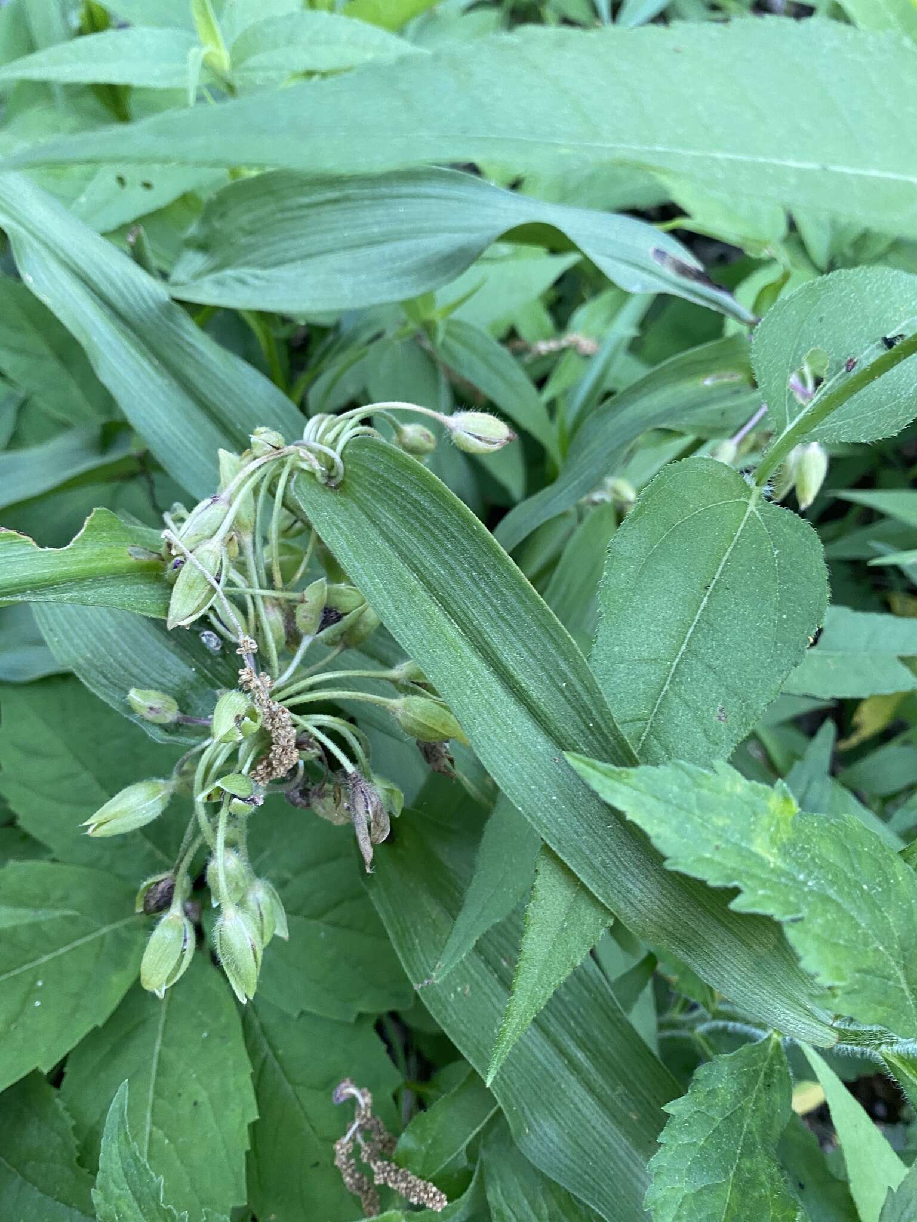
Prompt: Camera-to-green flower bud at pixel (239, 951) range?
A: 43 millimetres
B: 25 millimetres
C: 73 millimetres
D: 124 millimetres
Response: D

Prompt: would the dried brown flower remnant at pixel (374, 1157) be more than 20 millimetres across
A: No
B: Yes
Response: A

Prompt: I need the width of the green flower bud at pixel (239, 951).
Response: 5 millimetres

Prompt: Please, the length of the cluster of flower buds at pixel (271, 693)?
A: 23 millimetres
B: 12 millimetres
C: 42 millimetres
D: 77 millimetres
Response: D

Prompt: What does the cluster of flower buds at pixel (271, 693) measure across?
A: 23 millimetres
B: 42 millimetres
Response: B

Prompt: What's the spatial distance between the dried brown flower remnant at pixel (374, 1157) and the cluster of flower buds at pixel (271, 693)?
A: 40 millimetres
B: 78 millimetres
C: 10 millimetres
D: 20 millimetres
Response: B

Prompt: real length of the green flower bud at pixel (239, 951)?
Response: 11 millimetres

